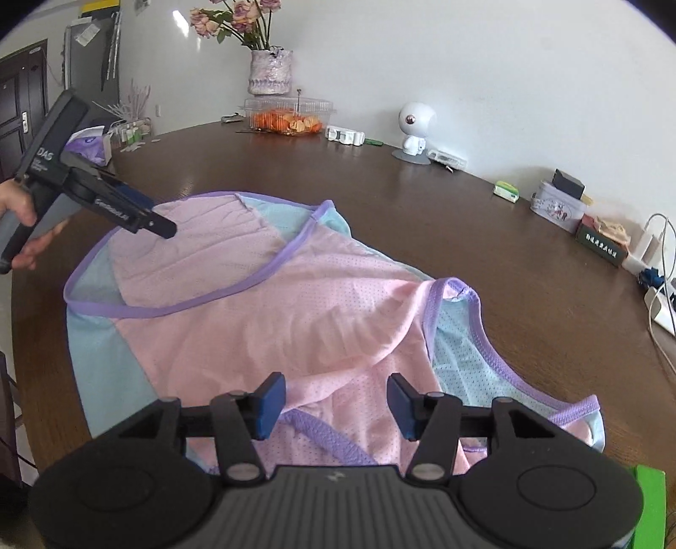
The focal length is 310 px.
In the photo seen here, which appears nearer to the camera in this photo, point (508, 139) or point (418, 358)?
point (418, 358)

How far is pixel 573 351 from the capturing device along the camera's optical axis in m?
0.224

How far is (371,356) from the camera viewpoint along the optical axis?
0.637 feet

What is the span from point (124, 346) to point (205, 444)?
105 millimetres

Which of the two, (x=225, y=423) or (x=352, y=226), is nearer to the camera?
(x=225, y=423)

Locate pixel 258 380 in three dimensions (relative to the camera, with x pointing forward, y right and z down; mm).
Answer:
(178, -46, 44)

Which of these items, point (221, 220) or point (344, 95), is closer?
point (221, 220)

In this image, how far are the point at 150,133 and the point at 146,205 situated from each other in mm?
1953

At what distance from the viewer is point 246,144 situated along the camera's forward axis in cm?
58.6

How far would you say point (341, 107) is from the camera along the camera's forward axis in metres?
0.716

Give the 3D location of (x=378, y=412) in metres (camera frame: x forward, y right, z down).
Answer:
(0.168, 0.023, 0.059)

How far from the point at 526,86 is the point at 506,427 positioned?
0.665m

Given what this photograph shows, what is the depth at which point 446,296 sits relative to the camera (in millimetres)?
247

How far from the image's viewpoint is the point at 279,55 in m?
0.660

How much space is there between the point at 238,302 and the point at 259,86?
80.7 cm

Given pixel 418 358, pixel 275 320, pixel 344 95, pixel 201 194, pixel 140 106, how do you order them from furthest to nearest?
pixel 140 106
pixel 344 95
pixel 201 194
pixel 275 320
pixel 418 358

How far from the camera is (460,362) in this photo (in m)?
0.201

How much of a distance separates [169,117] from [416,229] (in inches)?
69.81

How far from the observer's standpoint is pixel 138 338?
0.191 metres

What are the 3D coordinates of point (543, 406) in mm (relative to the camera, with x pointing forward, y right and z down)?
(178, 145, 70)

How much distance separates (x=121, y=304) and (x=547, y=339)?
36.4 centimetres

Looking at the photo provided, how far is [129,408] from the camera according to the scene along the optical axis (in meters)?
0.153

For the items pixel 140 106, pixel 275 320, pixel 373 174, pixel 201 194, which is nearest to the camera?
pixel 275 320
